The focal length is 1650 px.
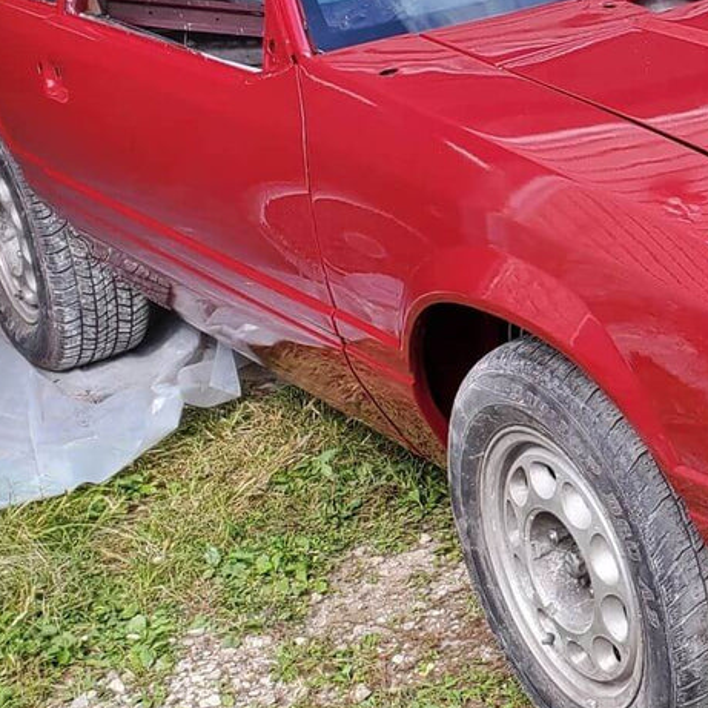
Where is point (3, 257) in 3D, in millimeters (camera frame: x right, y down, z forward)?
(-998, -278, 4772)

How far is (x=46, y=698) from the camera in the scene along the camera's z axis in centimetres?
324

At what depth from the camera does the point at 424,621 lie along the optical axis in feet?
10.5

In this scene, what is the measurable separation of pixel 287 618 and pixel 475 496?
0.76 metres

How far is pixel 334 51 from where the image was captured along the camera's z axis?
2.87m

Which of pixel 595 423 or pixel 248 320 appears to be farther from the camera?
pixel 248 320

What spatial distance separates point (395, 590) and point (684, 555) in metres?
1.12

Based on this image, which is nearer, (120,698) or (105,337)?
(120,698)

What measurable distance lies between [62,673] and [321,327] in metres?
0.89

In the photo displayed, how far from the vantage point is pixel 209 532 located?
3698 mm

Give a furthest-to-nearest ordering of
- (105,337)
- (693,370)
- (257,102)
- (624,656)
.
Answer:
1. (105,337)
2. (257,102)
3. (624,656)
4. (693,370)

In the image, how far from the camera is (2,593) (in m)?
3.57

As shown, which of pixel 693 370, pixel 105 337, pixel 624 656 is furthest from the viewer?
pixel 105 337

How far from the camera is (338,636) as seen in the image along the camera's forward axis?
3.23 meters

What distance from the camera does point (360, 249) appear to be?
2782 millimetres

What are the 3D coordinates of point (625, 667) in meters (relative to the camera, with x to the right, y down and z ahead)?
(0.42, 0.48, 2.53)

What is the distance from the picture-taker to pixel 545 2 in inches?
116

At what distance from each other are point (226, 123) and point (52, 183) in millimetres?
1068

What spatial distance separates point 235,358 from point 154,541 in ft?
2.69

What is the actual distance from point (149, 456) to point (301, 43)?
1516 millimetres

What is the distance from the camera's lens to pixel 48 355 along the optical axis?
14.9 feet

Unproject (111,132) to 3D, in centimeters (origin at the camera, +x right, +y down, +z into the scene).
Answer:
(-52, -48, 358)

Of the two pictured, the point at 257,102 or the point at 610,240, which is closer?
the point at 610,240
